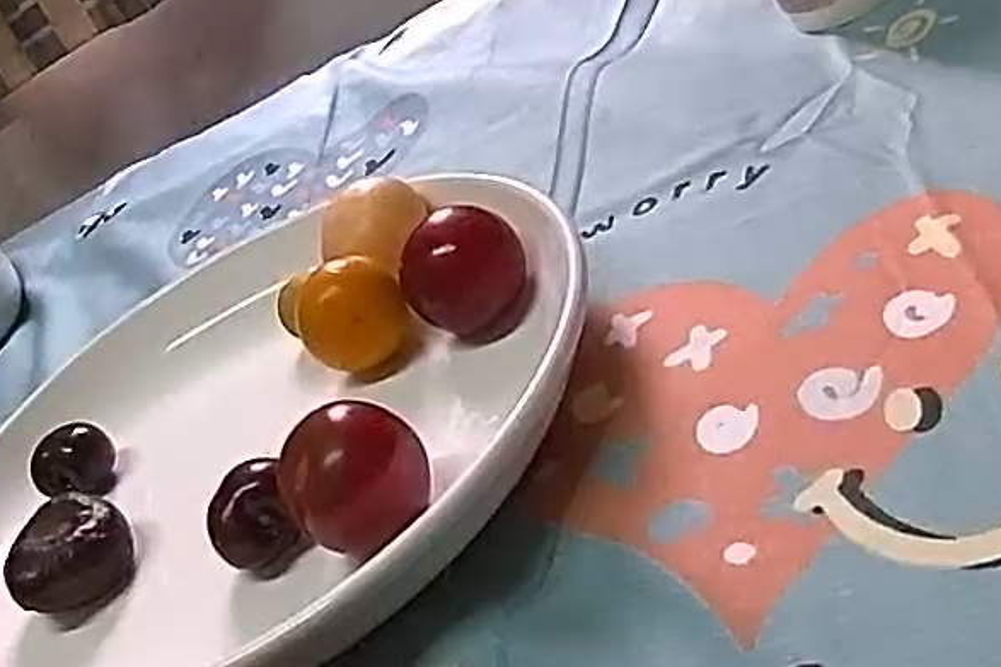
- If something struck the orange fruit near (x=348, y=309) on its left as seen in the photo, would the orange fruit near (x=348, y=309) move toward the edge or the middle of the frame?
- The middle.
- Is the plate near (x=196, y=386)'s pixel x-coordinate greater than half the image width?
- No.
